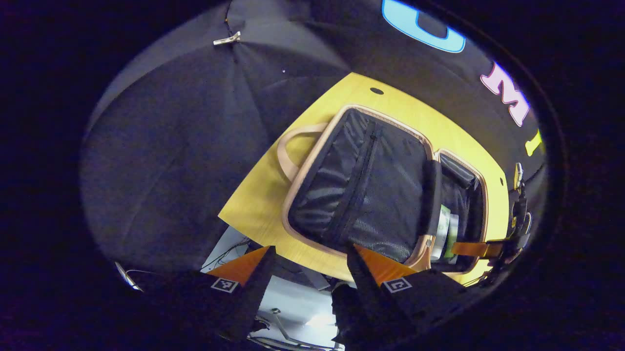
Which has the larger depth value, point [237, 267] or point [333, 273]? -> Point [333, 273] is further away.
Let me know the depth of point [372, 115]. (Unit: centimeters) -> Somewhere near 31.2 centimeters.
Which of these two is further from the camera: point [339, 238], point [305, 66]? -> Point [305, 66] sits farther back.
distance from camera to point [394, 140]? (Unit: centimeters) -> Maybe 28.6 centimeters.
In this image, is point [252, 219] over 58 centimeters away from the camera? (Y/N) -> N.
I'm wondering how far point [333, 273] is from point [394, 140]. (Unit: centimeters) -> They're about 31.1 centimeters apart.
